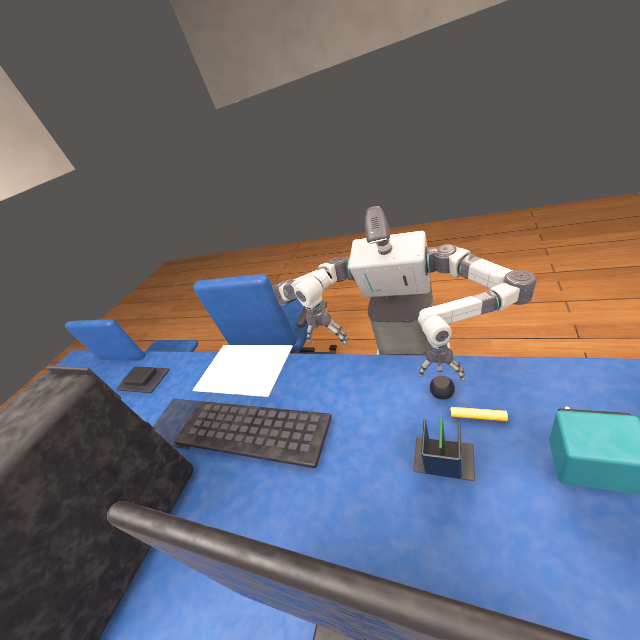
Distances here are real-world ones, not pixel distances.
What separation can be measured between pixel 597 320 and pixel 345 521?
2248 millimetres

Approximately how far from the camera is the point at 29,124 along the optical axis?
135.65 inches

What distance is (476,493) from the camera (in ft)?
3.25

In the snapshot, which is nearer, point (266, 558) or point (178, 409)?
point (266, 558)

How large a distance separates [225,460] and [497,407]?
1.09 meters

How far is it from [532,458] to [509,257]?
2478 mm

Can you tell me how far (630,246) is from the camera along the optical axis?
264.3cm

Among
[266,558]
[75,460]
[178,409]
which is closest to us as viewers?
[266,558]

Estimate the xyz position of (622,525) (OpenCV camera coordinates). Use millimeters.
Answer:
(786, 534, 838)

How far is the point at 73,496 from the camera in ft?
3.02

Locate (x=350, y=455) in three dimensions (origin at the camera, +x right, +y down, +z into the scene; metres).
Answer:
(0.113, 0.504, 1.201)

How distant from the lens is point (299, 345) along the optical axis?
6.984 ft

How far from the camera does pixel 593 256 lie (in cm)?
268.2

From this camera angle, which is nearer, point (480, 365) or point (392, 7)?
point (480, 365)

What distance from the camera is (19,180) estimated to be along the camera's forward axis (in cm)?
335.3

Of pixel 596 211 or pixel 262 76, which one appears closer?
pixel 596 211

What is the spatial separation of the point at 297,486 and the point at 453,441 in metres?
0.58

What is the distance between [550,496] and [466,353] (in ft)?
4.80

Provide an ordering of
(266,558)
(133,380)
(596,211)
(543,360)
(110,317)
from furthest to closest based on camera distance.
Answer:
(110,317), (596,211), (133,380), (543,360), (266,558)

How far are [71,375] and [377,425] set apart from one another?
41.85 inches

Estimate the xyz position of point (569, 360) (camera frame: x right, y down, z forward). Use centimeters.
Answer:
(95.2, 15.5, 123.1)

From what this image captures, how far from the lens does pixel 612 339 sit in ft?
6.76

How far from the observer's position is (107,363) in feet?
7.29
